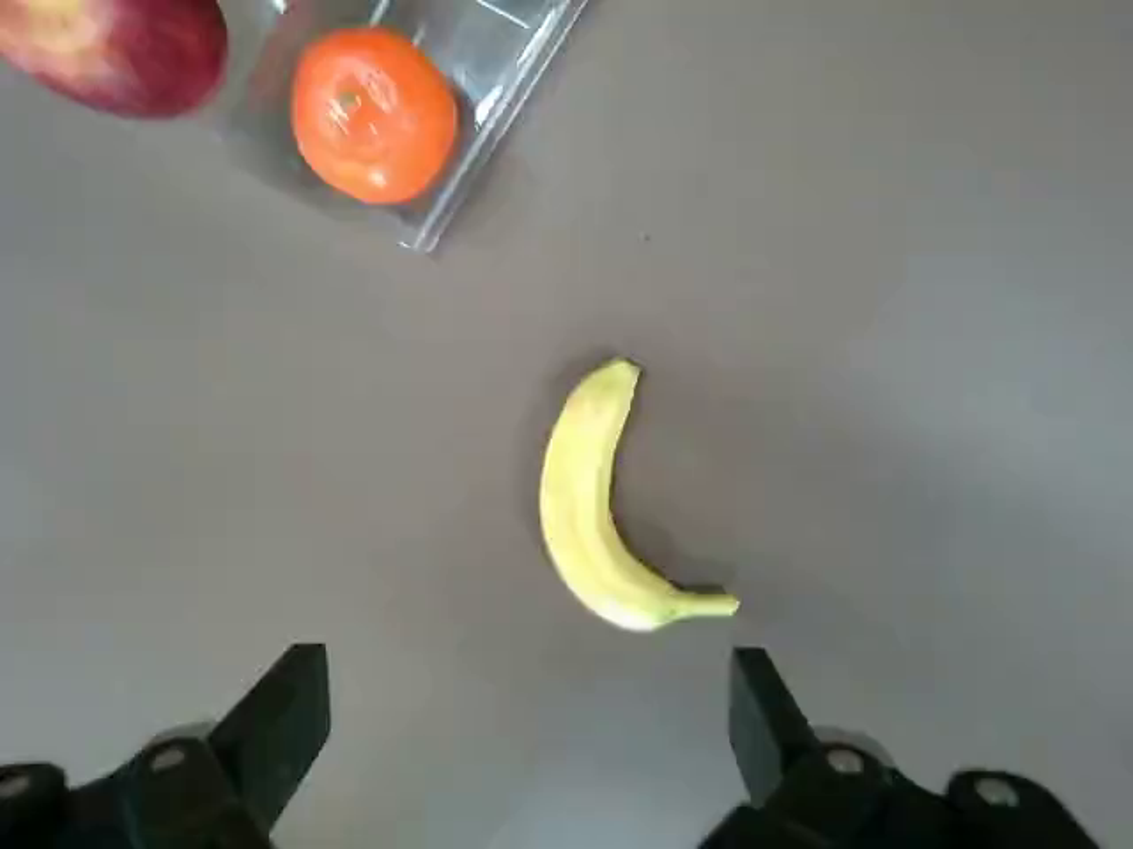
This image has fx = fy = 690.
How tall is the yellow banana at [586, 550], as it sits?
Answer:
~2.6 centimeters.
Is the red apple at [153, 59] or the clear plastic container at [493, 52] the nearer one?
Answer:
The red apple.
